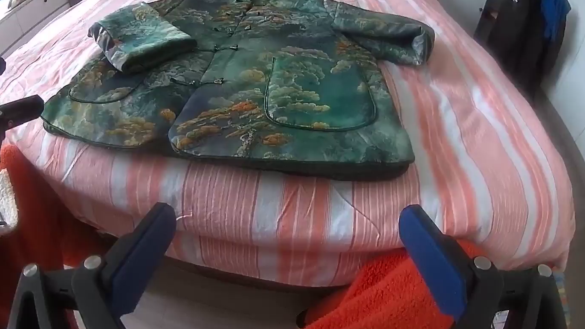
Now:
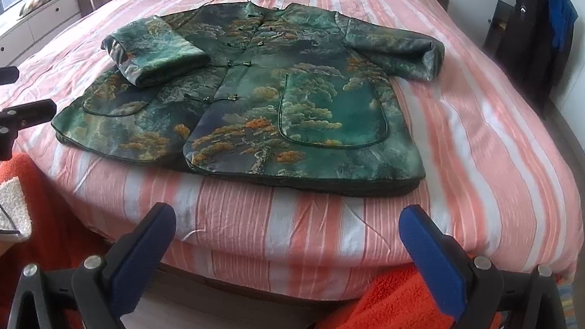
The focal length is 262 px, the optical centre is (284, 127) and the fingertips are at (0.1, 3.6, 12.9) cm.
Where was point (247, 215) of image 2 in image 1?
[234, 199]
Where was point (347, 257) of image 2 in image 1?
[336, 242]
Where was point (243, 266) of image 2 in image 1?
[231, 252]
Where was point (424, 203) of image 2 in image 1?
[414, 188]
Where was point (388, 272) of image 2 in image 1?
[378, 258]
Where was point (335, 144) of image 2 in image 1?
[323, 127]
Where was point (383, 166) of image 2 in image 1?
[372, 149]
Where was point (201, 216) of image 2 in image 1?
[187, 201]
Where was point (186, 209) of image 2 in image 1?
[173, 195]
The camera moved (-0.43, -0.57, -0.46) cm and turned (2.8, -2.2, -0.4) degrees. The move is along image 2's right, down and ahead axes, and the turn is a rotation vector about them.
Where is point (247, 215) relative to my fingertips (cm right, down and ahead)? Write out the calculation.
In image 1: (234, 199)
Lens distortion: small
With the camera's turn undone = (234, 199) rotated by (-2.8, 2.2, 0.4) degrees = (243, 212)
Parallax in x = 243 - 247 = -4 px, too small to triangulate
Estimated depth ~ 28.1 cm
Right of the camera ~ -4.1 cm
Down from the camera ~ 9.8 cm
Offset = (right, down, depth) - fingertips = (-4.1, 9.8, 28.1) - (0.1, 3.6, 12.9) = (-4.2, 6.2, 15.2) cm
Would closing now pinch that exact spot? no
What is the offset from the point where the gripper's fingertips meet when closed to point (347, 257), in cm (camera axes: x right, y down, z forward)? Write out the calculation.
In image 1: (336, 242)
Lens distortion: too large to triangulate
Estimated depth ~ 26.0 cm
Right of the camera ~ 7.0 cm
Down from the camera ~ 14.4 cm
Offset = (right, down, depth) - fingertips = (7.0, 14.4, 26.0) - (0.1, 3.6, 12.9) = (6.9, 10.8, 13.1) cm
Would closing now pinch that exact spot? no
